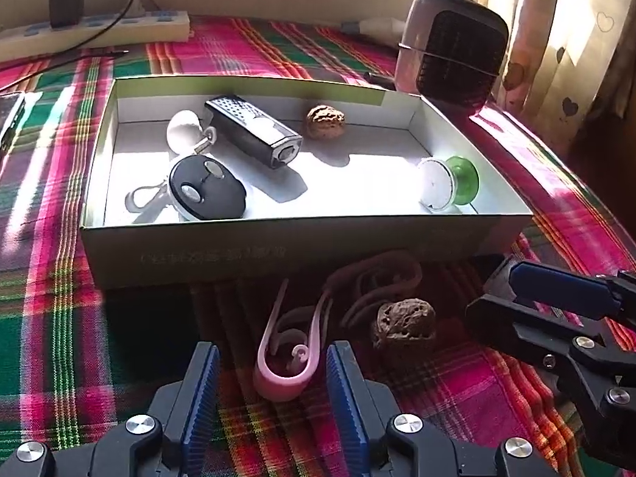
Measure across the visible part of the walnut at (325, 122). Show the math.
True span ≈ 2.7 cm
Opposite edges: (304, 122), (344, 122)
Span in pixels = 344 − 304 = 40 px
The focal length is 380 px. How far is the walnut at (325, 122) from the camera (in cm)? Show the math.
Depth = focal length × true span / span in pixels = 380 × 2.7 / 40 = 25.6 cm
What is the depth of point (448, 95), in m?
0.341
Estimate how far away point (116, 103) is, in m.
0.220
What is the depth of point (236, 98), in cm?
23.7
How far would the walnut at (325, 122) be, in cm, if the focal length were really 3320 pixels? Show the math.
Depth = focal length × true span / span in pixels = 3320 × 2.7 / 40 = 224.1 cm
